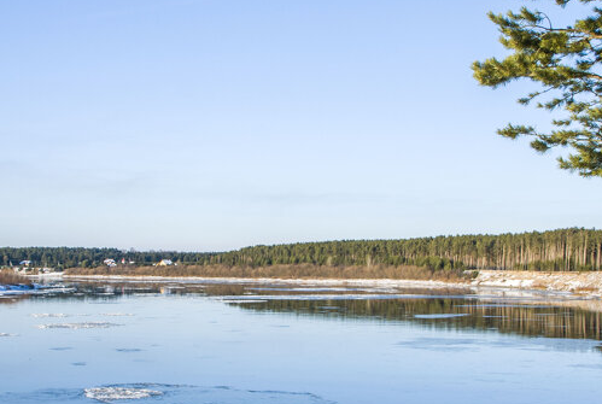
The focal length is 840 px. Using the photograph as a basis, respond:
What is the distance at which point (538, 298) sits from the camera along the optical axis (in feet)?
213

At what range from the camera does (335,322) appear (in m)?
38.0

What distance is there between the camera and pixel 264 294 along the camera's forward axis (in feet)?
235

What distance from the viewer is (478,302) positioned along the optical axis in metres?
58.1

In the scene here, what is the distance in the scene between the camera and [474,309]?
4904 cm

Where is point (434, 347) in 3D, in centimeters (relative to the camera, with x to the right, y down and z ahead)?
(428, 470, 2665)

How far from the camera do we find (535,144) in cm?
997

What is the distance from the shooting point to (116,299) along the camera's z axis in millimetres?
62161

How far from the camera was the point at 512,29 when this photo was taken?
10.2m

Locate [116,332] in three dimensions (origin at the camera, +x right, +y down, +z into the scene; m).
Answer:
(-7.23, 5.15, 32.80)

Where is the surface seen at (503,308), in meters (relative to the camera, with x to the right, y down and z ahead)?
(12.23, 6.47, 50.40)

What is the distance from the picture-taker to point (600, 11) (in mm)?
10064
